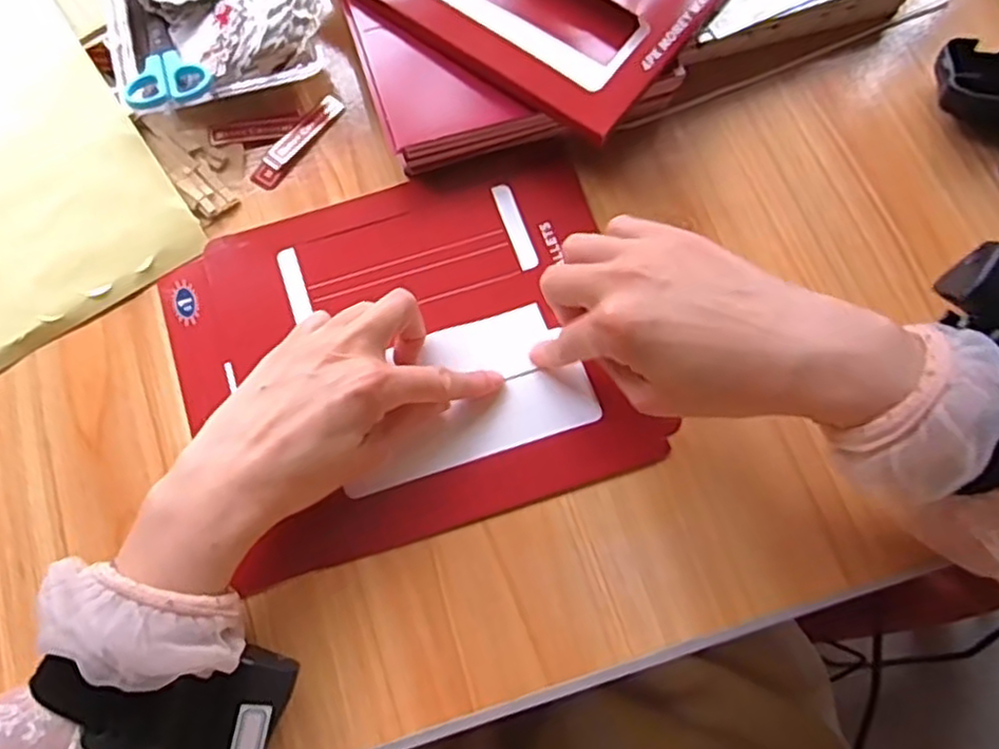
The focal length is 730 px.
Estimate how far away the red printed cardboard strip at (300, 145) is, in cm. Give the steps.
Opposite edges: (336, 96), (256, 184)
Real size ≈ 7.5 cm
Size in the image = √((336 - 256)² + (184 - 96)²) = 119 px
Depth = focal length · real size / size in the image = 730 · 7.5 / 119 = 46.0 cm
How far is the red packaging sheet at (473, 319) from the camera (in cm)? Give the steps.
Opposite edges: (172, 359), (593, 227)
Real size ≈ 25.1 cm
Size in the image = √((593 - 172)² + (359 - 227)²) = 441 px
Depth = focal length · real size / size in the image = 730 · 25.1 / 441 = 41.5 cm
